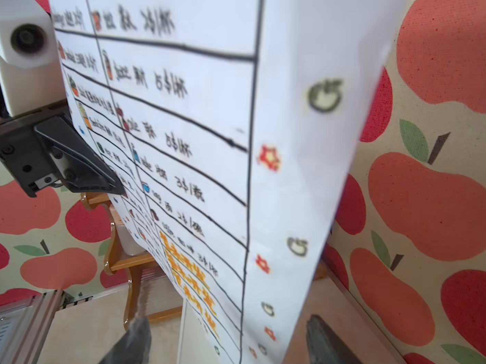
How long is a straight line from the fingertips to the paper at (221, 96)? [centimeters] Tell me briefly.
About 8.3 centimeters straight-line.
